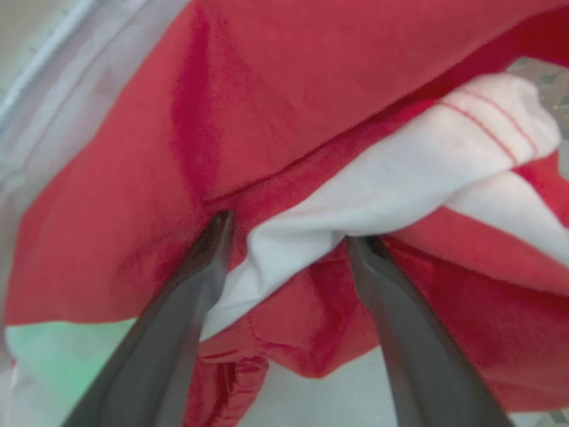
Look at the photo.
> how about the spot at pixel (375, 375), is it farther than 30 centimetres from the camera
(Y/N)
N
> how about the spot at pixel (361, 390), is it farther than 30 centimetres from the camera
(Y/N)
N
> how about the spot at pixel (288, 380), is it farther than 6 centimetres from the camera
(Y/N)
Y
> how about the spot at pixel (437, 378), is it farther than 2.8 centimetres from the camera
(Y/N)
Y
